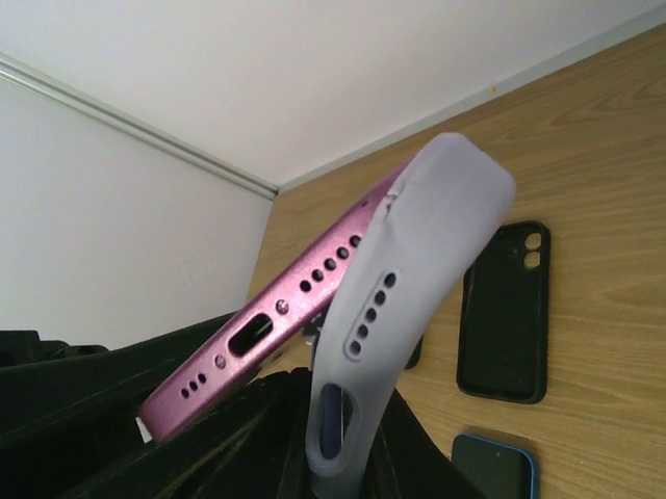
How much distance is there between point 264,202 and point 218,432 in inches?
33.68

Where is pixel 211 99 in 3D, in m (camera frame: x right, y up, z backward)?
(-0.193, 0.239, -0.638)

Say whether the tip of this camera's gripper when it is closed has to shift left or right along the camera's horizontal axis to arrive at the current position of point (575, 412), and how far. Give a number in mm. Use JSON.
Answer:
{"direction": "right", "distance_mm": 168}

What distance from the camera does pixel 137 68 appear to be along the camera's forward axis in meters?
0.60

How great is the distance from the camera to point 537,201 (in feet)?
1.19

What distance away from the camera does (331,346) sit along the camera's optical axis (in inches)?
2.12

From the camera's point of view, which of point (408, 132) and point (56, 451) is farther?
point (408, 132)

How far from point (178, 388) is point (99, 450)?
0.215ft

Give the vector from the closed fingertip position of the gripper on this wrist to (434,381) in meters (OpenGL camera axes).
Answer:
(0.094, -0.091, -0.290)

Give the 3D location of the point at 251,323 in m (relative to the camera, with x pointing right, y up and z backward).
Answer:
(-0.014, -0.013, -0.071)

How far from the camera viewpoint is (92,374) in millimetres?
92

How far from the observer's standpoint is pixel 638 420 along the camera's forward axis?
253mm

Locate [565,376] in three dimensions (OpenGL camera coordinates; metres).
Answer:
(0.169, -0.092, -0.295)

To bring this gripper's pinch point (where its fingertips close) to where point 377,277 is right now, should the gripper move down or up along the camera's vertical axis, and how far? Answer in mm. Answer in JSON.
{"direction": "up", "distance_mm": 30}

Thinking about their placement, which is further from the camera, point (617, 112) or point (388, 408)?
point (617, 112)

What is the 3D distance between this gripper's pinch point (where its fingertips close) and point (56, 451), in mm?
86

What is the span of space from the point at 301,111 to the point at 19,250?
0.51m

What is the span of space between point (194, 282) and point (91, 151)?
301 mm

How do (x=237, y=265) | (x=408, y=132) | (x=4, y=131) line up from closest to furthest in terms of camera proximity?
1. (x=408, y=132)
2. (x=4, y=131)
3. (x=237, y=265)

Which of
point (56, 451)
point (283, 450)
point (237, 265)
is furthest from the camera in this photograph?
point (237, 265)

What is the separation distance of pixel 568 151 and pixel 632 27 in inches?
4.94

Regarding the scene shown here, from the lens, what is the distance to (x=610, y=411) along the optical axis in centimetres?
26.6

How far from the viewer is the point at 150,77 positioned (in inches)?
24.28

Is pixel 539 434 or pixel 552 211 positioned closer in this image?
pixel 539 434

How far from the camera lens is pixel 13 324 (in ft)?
2.10

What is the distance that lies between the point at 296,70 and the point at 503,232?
1.115 ft

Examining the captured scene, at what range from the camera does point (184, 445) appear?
0.08 meters
